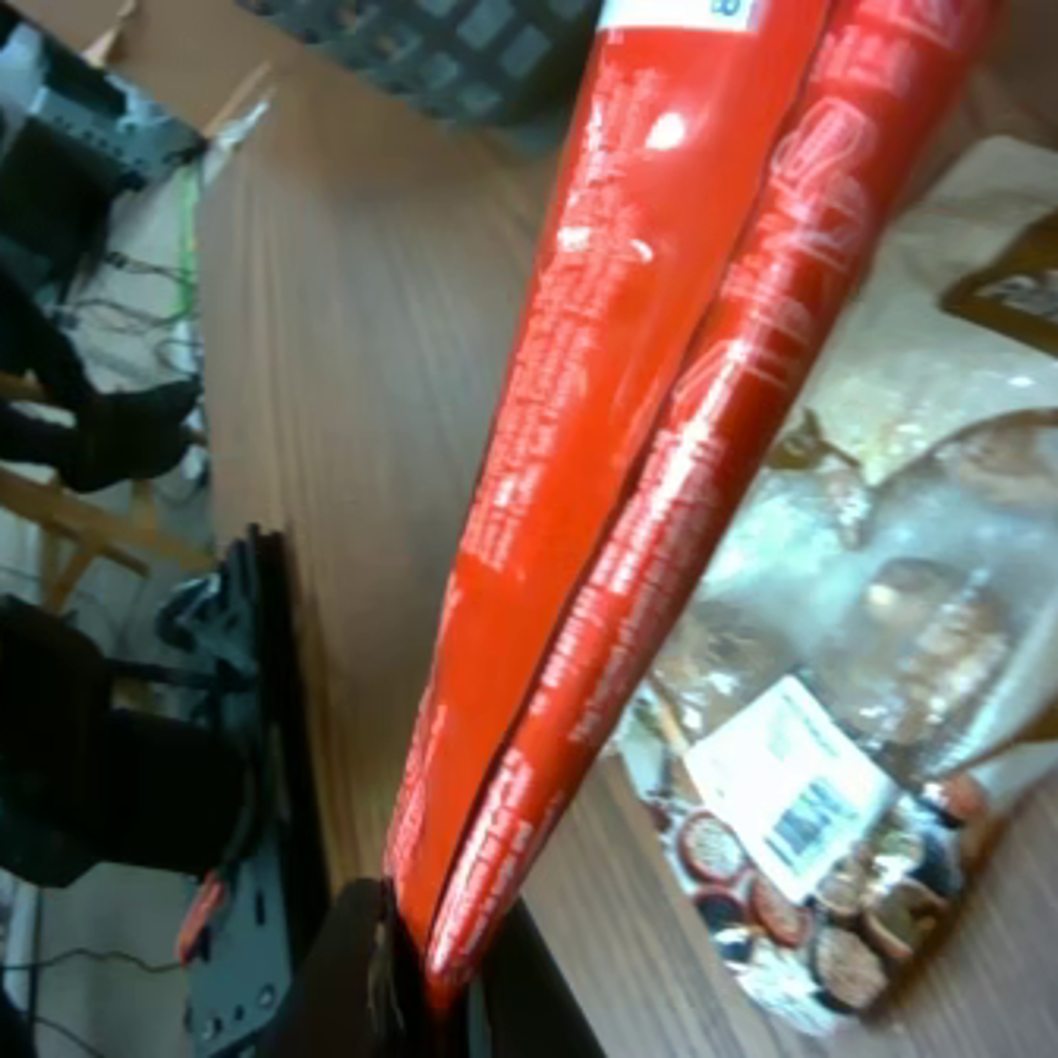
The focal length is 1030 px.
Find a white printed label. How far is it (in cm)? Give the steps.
Position in the image: (795, 788)
Opposite edges: (731, 721), (848, 849)
Size in the image = √((848 - 731)² + (849 - 721)²) = 173 px
Actual size ≈ 4.4 cm
Distance from the camera = focal length × actual size / size in the image = 1030 × 4.4 / 173 = 26.2 cm
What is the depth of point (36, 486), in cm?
201.6
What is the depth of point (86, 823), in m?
0.368
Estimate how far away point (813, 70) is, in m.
0.062
